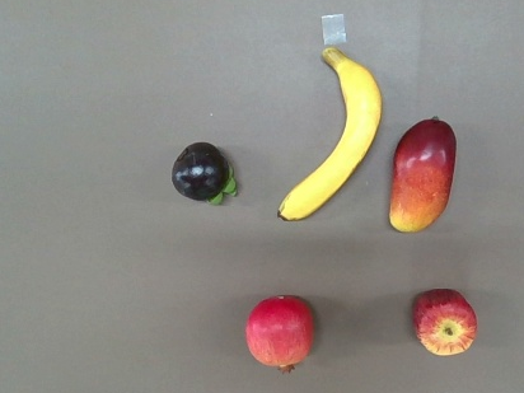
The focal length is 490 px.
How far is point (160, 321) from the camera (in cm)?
60.3
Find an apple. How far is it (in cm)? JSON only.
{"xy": [444, 316], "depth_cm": 51.9}
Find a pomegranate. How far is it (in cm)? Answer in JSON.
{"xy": [280, 328], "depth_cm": 52.9}
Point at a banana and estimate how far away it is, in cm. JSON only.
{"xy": [317, 188], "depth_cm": 52.7}
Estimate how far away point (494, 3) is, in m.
0.511
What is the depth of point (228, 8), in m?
0.527
